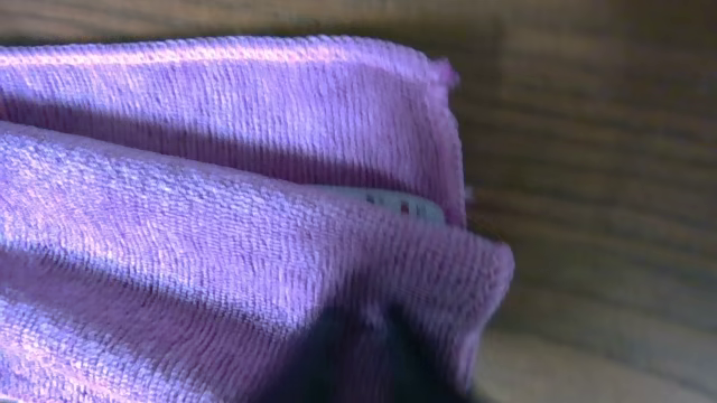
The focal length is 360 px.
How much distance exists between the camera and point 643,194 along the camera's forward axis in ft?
0.29

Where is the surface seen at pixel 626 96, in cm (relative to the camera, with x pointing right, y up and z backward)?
(6.4, 2.4, -8.5)

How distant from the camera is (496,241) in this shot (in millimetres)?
93

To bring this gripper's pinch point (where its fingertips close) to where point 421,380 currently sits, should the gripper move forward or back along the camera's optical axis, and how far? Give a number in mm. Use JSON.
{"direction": "back", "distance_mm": 34}

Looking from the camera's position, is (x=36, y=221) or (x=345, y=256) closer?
(x=345, y=256)

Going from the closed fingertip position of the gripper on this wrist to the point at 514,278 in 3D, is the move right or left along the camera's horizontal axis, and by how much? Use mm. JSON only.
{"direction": "right", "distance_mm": 43}

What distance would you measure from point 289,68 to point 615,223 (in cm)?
9.0

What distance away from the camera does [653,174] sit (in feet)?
0.28

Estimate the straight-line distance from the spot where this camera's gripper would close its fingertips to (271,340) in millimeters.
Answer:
24

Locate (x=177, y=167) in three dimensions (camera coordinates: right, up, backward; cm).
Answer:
(-4.7, 0.9, -9.6)

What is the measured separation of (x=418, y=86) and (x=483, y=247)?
0.04 metres

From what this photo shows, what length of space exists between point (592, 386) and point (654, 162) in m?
0.06

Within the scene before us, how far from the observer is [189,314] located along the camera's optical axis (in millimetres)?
105

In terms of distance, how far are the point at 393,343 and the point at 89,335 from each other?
0.304 ft

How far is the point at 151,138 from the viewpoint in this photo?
0.10 meters

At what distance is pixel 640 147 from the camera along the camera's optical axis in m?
0.09

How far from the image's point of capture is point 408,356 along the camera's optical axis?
0.223 feet

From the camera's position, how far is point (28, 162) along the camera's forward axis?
0.343 ft

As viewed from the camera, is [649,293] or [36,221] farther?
[36,221]

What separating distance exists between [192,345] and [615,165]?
0.12m

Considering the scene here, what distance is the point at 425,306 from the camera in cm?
8.1

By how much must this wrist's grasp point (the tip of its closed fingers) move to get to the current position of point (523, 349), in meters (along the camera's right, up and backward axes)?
(0.046, -0.006, -0.004)

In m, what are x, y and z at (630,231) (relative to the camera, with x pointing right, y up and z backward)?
(0.068, -0.008, -0.089)
